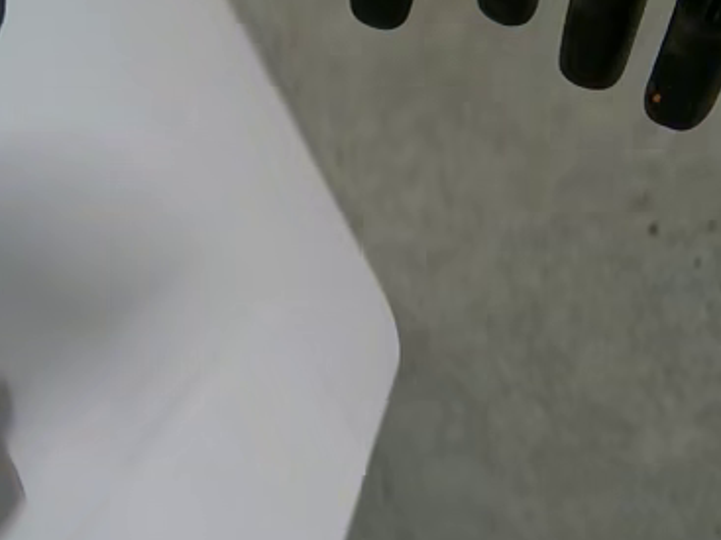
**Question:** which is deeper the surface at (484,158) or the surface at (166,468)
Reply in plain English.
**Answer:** Farther: the surface at (484,158)

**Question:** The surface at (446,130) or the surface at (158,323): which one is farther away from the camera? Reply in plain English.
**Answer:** I think the surface at (446,130).

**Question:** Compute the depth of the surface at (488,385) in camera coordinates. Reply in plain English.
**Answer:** It's about 65.0 cm away.

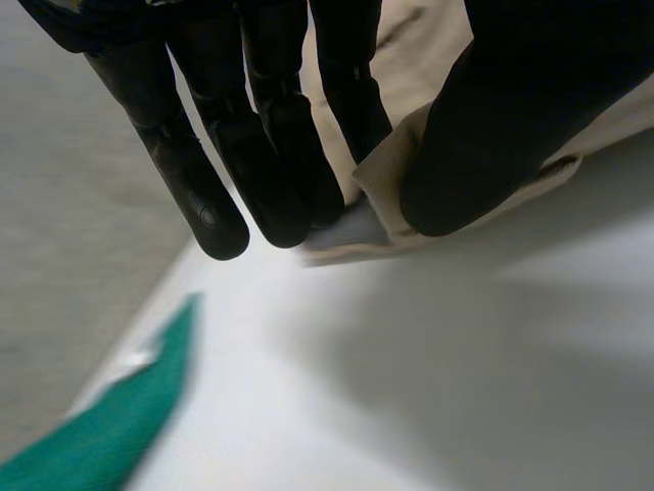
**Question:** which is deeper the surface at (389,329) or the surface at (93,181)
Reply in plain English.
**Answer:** Farther: the surface at (93,181)

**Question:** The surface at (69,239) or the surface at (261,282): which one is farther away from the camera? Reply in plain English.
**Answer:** I think the surface at (69,239).

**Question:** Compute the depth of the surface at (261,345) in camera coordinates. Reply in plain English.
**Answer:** It's about 23.7 cm away.

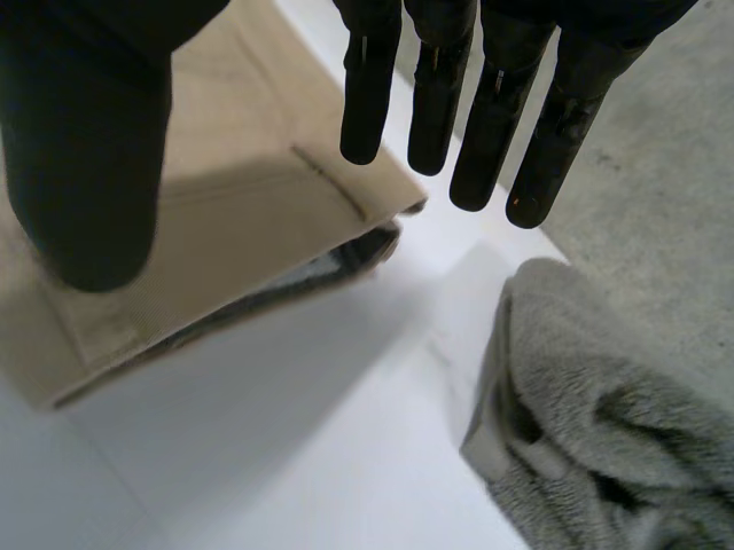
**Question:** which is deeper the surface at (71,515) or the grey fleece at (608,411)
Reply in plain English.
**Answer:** Farther: the grey fleece at (608,411)

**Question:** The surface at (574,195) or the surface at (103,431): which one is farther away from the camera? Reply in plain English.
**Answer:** I think the surface at (574,195).

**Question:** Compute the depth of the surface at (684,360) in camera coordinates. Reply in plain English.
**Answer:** It's about 54.7 cm away.

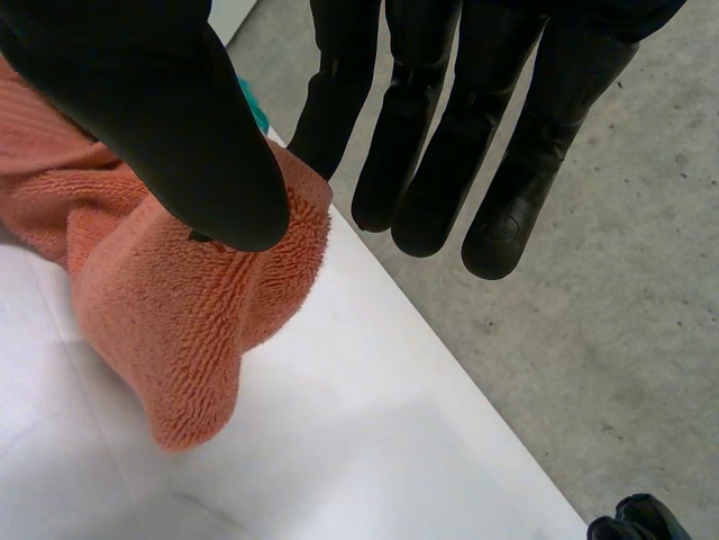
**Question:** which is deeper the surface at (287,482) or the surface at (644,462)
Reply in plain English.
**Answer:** Farther: the surface at (644,462)

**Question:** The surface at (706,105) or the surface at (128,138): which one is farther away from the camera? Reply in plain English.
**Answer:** I think the surface at (706,105).

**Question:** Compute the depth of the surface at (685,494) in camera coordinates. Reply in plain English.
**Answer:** It's about 54.4 cm away.

